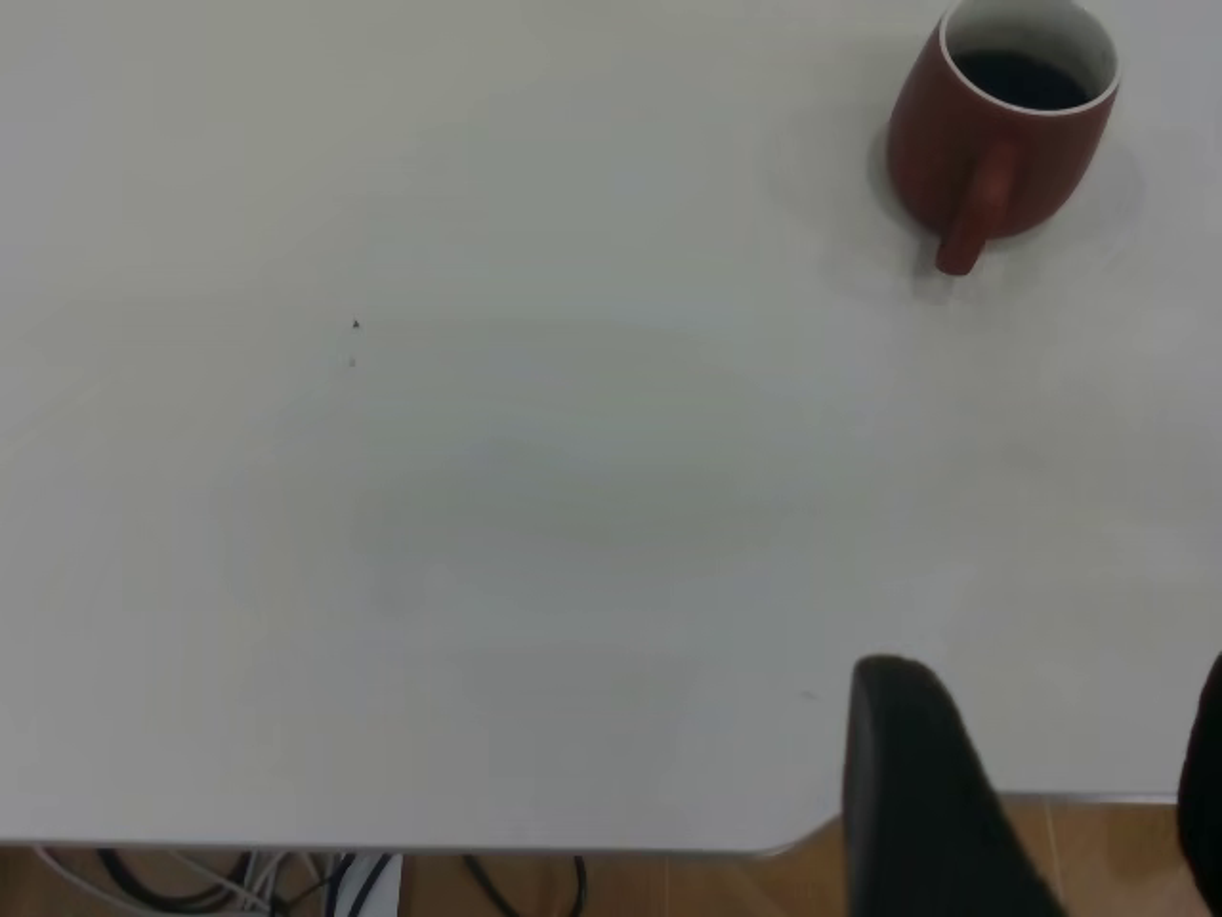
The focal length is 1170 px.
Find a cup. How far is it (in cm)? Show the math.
Location: (1005, 123)
Edge pixels: (903, 84), (1084, 175)
Apparent size = √((1084 - 903)² + (175 - 84)²) = 203 px
True size ≈ 9.2 cm
Depth = focal length × true size / apparent size = 1170 × 9.2 / 203 = 53.0 cm
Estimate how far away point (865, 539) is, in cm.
50.6
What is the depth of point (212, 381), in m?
0.532
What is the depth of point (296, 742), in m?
0.464
